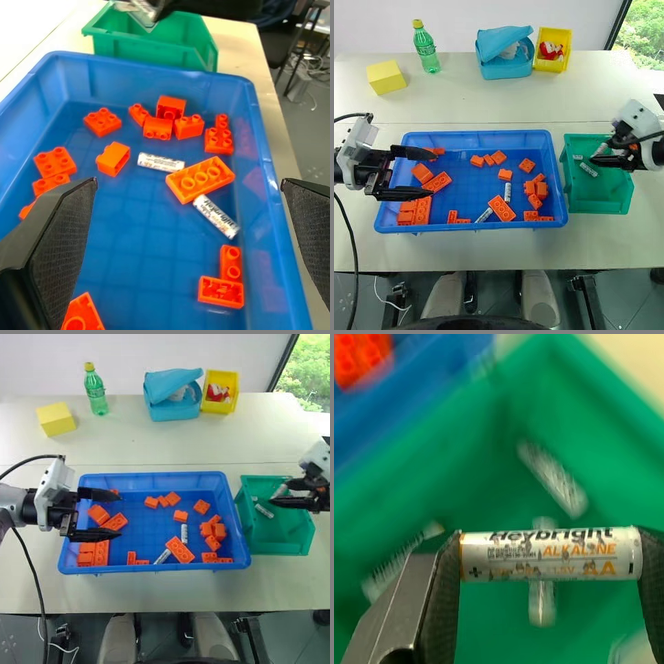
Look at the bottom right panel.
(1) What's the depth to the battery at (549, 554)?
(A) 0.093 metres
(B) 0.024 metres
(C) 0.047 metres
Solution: A
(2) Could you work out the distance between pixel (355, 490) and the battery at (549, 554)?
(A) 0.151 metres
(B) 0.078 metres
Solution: B
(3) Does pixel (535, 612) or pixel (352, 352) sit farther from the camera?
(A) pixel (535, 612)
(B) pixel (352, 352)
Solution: B
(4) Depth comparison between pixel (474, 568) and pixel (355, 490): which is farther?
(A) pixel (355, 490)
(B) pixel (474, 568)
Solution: A
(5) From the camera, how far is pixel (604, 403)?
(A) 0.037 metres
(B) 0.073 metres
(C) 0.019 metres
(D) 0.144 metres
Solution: D
